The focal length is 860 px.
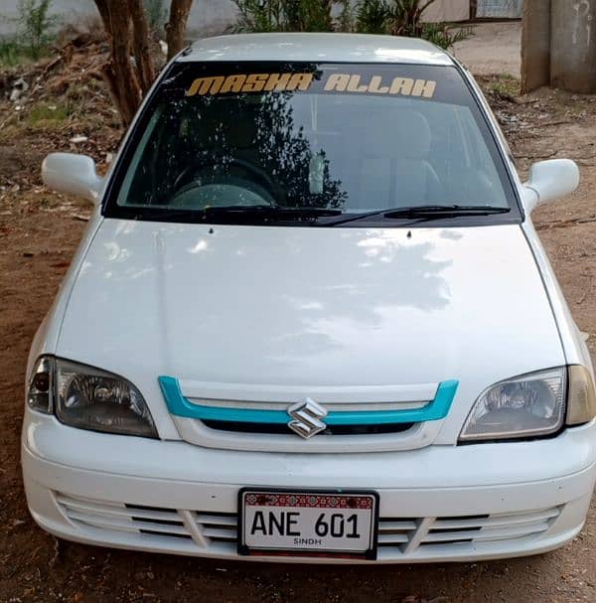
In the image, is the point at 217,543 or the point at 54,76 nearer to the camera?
the point at 217,543

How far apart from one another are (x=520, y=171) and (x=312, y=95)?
424 cm

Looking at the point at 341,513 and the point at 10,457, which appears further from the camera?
the point at 10,457

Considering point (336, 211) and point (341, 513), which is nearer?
point (341, 513)

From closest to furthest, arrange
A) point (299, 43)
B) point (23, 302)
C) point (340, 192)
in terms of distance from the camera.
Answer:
point (340, 192) → point (299, 43) → point (23, 302)

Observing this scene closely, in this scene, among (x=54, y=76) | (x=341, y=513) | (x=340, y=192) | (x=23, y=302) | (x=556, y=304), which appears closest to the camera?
(x=341, y=513)

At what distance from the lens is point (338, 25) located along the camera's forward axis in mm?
9836

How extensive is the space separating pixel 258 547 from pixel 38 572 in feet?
2.82

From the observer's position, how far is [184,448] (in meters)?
2.25

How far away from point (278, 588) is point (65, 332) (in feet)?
3.31

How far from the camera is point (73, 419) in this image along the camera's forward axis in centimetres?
237

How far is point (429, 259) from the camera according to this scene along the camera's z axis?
2787 millimetres

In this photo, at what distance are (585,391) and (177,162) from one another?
5.90 feet

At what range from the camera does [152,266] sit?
2768 mm

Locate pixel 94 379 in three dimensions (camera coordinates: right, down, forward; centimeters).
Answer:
(-56, 22, 236)

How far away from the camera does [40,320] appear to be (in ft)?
15.4

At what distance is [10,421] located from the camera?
3582 millimetres

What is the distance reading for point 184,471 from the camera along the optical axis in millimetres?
2201

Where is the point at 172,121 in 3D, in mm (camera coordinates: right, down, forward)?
(-512, -732, 3490)

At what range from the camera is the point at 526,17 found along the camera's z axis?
31.2 ft

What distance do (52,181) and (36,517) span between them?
1.57 meters

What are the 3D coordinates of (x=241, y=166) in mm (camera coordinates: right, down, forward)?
(-218, -525, 3330)

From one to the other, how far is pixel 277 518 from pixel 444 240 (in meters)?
1.17
